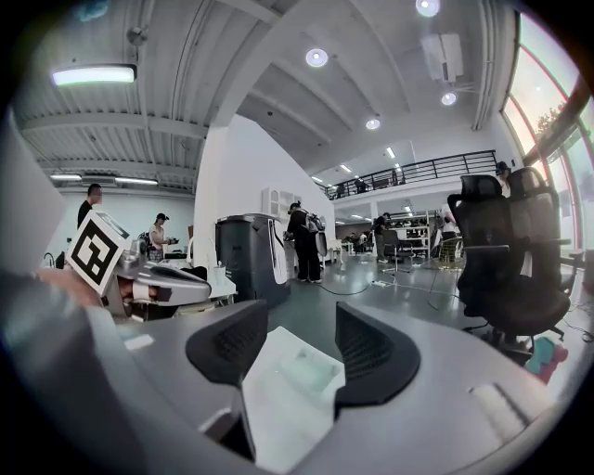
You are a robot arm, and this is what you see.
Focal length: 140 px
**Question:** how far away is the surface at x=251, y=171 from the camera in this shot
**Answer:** ~255.0 centimeters

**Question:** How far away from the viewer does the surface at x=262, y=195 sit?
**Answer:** ~273.4 centimeters

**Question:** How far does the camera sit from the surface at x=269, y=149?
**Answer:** ~294.7 centimeters

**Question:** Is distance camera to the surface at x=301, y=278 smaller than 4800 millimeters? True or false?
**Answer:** True

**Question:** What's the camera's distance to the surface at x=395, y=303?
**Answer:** ~134.3 centimeters

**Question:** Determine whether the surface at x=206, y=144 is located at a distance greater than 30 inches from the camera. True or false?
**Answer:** True

